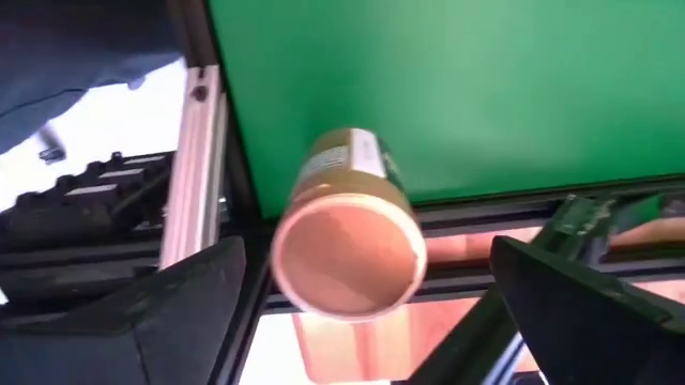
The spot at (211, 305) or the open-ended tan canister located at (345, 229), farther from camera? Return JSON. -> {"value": "open-ended tan canister located at (345, 229)"}
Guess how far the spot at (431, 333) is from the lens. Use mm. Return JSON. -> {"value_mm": 269}
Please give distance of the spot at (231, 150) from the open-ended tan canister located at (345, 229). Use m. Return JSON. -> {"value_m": 0.127}
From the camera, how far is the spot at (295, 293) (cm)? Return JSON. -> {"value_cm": 13.4}
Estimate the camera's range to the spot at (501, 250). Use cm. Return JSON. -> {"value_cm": 11.1}
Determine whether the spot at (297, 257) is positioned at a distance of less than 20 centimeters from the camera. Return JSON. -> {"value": true}
